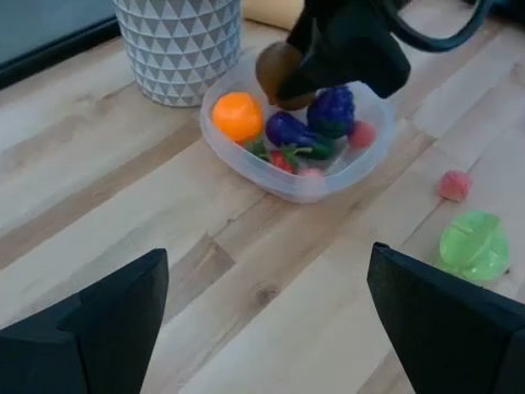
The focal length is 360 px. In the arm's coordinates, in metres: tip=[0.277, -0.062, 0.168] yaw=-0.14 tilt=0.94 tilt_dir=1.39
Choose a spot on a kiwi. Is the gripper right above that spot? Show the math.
Kiwi: at (276, 72)
Going straight down, the gripper lands at: (234, 363)
Error right in the image ≈ 0.034 m
Error up in the image ≈ 0.226 m
Image right, in the arm's axes = (cos(yaw), sin(yaw)) = (cos(-0.14), sin(-0.14)) = (0.990, -0.140)
Image up, in the arm's axes = (-sin(yaw), cos(yaw)) = (0.140, 0.990)
Move = error right × image right + error up × image up = 0.034 × (0.990, -0.140) + 0.226 × (0.140, 0.990) = (0.065, 0.219) m
Target = tip + move = (0.277, -0.062) + (0.065, 0.219) = (0.342, 0.157) m
Length of the move = √(0.065² + 0.219²) = 0.228 m
Lined up (within 0.02 m)? 0.228 ≥ 0.02, so no
